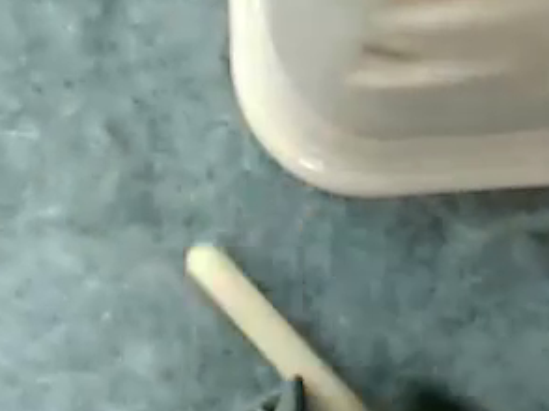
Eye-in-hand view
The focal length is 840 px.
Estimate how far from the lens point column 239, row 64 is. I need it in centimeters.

12.2 centimeters

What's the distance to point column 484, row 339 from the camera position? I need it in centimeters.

12.7 centimeters

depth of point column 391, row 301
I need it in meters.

0.126 meters

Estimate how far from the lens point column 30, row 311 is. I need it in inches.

5.0 inches

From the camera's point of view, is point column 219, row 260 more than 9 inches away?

no

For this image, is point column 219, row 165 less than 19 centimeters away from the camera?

yes

